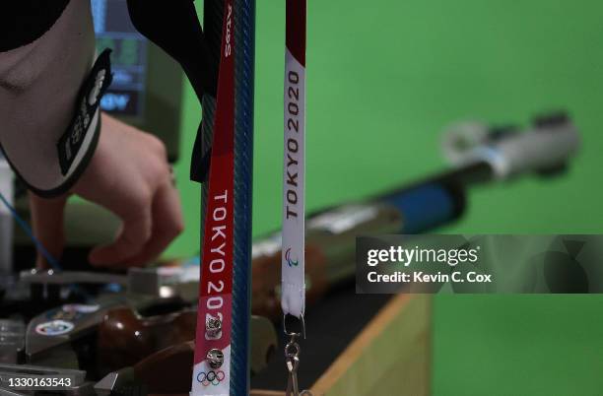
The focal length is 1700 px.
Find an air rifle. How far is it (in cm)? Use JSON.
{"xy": [415, 202], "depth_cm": 222.4}
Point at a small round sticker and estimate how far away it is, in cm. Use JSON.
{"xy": [54, 328], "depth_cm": 161.3}
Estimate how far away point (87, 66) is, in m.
1.61
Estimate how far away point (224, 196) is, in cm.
147.2
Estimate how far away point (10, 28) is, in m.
1.52
